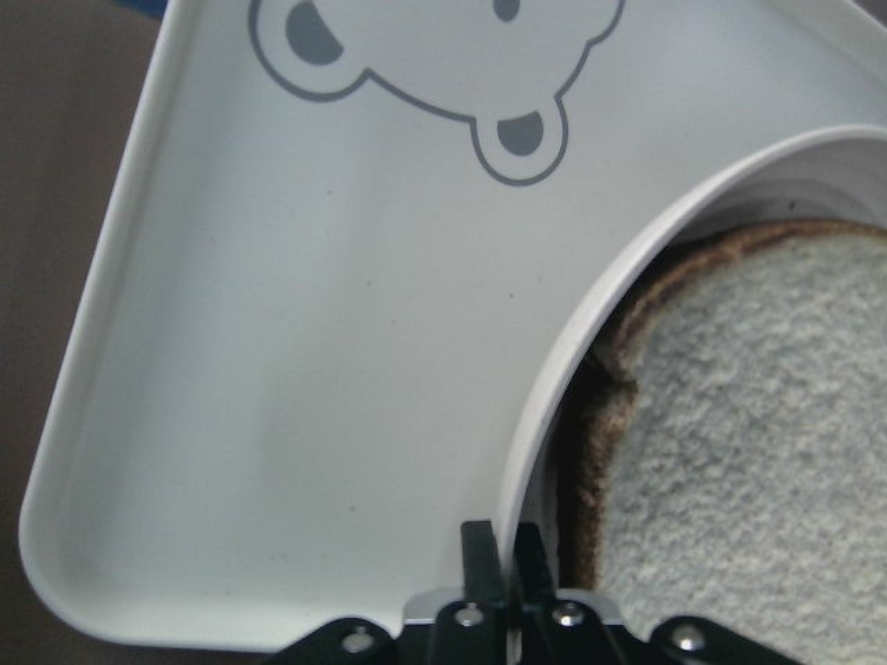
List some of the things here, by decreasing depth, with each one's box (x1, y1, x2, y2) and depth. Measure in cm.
white tray: [21, 0, 887, 650], 19.6 cm
bread slice: [559, 220, 887, 664], 16.2 cm

